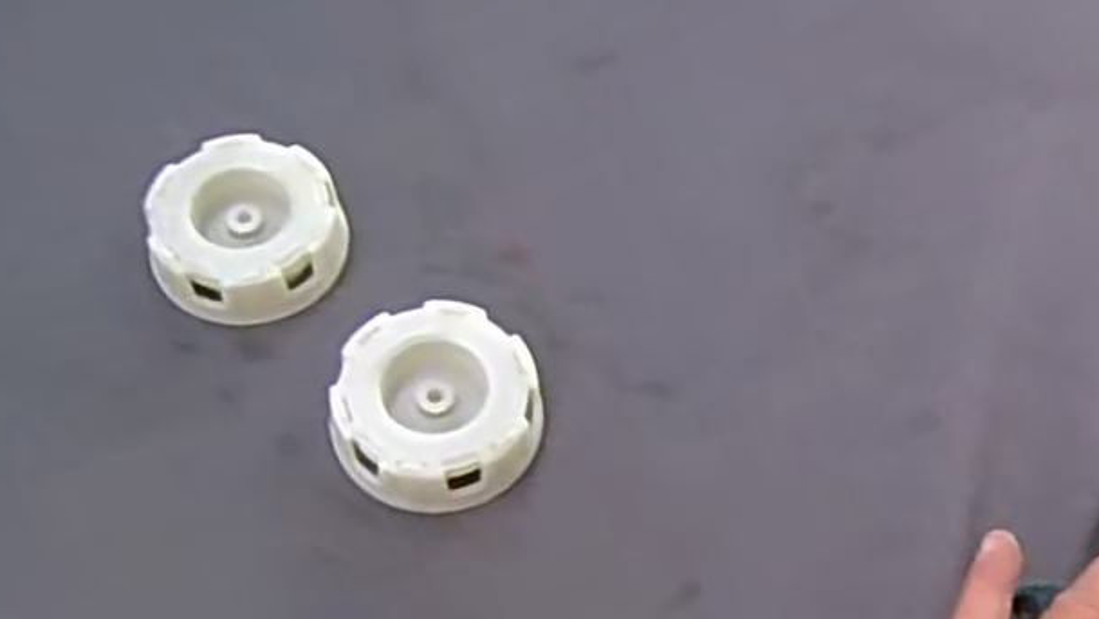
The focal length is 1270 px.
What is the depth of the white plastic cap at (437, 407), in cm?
40.1
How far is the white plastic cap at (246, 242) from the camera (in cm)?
43.6
